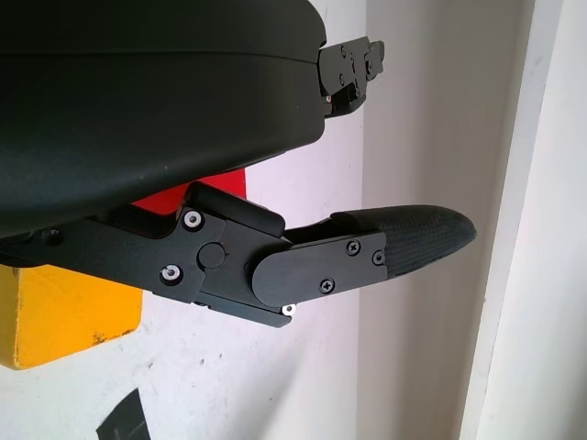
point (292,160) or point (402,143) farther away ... point (402,143)
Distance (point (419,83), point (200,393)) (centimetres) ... 39.7
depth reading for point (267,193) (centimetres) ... 30.6
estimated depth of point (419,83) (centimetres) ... 42.7
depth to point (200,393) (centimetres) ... 24.4
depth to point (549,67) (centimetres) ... 35.6
